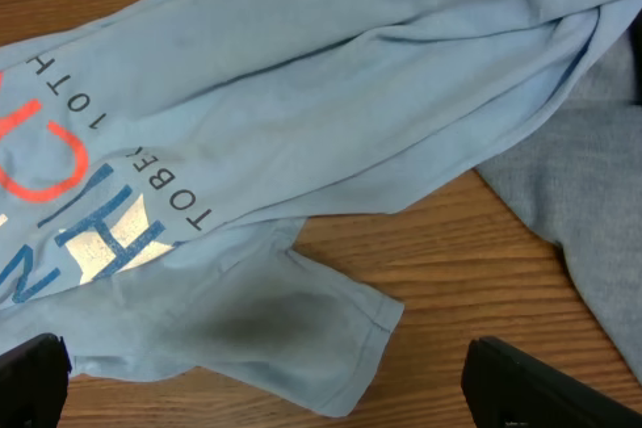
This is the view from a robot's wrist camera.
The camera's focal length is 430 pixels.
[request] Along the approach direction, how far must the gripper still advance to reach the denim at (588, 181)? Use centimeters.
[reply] 15.9 cm.
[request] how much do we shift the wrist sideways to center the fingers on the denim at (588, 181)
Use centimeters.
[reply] About 18.8 cm to the right.
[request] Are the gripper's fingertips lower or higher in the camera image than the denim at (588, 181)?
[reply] The gripper's fingertips are lower in the camera image.
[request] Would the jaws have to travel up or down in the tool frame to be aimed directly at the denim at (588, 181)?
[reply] You'd move down.
